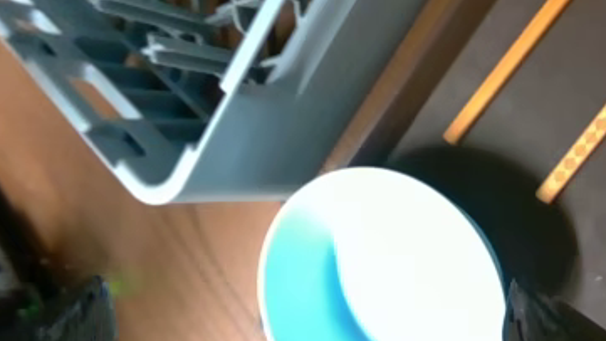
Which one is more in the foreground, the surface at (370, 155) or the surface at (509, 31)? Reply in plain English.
The surface at (509, 31) is closer.
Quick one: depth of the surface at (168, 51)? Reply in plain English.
About 25.9 cm.
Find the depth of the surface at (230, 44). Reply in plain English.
34.3 cm from the camera.
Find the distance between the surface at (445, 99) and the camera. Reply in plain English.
That's 27.0 cm.
